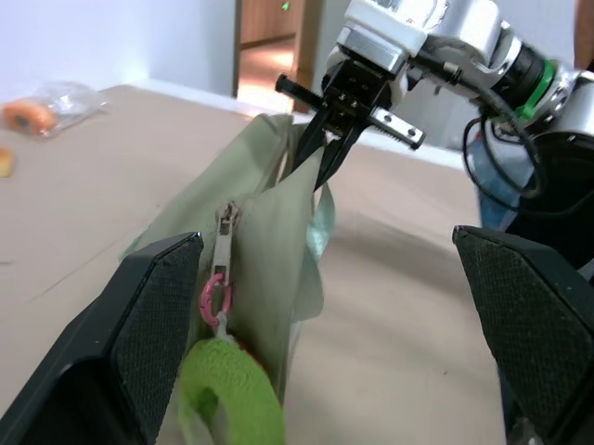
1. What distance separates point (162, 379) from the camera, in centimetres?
7.3
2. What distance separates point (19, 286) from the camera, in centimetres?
30.0
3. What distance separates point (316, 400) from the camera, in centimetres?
24.9
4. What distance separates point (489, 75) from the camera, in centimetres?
29.3
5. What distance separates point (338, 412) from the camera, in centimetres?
24.5
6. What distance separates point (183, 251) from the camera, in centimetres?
9.0
